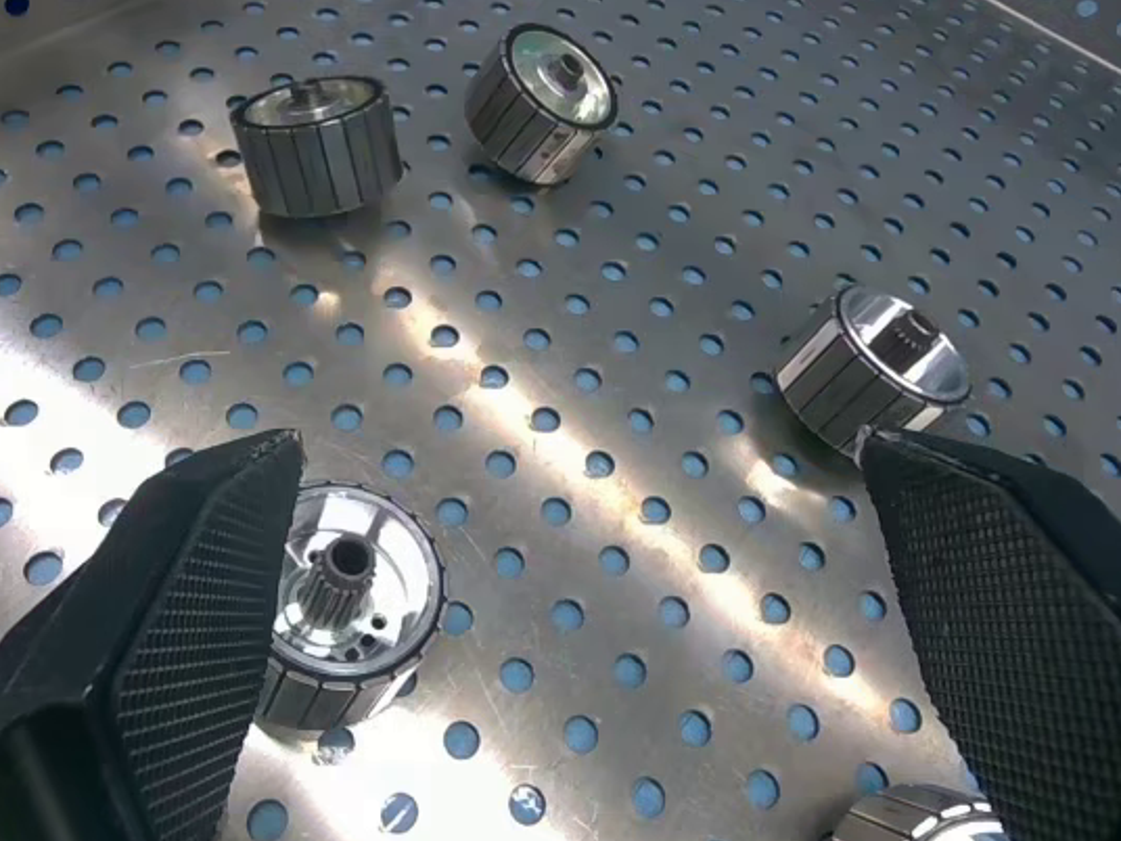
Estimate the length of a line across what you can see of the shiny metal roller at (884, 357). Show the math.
Actual span ≈ 3.7 cm
Endpoints: (800, 416), (932, 324)
Apparent span = √((932 − 800)² + (416 − 324)²) = 161 px
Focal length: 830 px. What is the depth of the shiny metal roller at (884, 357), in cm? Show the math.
Depth = focal length × actual span / apparent span = 830 × 3.7 / 161 = 19.1 cm
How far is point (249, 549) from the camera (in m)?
0.09
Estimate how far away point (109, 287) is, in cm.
19.3
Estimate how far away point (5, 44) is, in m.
0.23
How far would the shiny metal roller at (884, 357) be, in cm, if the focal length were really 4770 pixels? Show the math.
Depth = focal length × actual span / apparent span = 4770 × 3.7 / 161 = 109.6 cm
